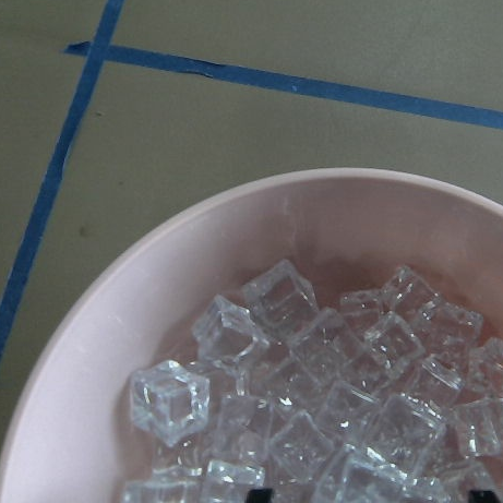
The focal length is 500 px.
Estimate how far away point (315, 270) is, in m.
0.218
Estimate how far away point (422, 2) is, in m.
0.289
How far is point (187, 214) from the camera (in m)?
0.161
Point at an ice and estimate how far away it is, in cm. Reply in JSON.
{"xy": [169, 396], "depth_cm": 19.5}
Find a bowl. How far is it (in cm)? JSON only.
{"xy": [346, 225], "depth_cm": 18.9}
